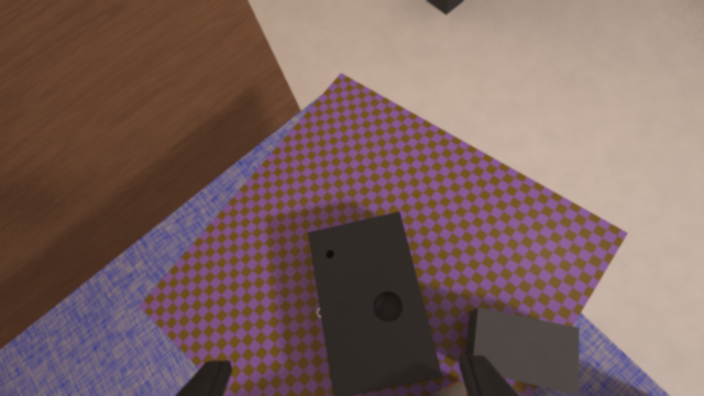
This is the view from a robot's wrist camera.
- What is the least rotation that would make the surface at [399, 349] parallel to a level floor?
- ~0°.
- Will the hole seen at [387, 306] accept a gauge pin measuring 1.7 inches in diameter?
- No.
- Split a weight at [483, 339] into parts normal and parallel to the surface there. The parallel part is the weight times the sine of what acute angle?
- ~0°.
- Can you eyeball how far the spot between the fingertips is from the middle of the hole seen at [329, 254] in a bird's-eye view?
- ~3.9 inches.
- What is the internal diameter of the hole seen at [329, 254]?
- ~0.3 inches.
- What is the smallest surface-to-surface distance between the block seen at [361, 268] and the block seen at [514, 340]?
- ~1.0 inches.
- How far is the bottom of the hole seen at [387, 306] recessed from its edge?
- ~0.6 inches.
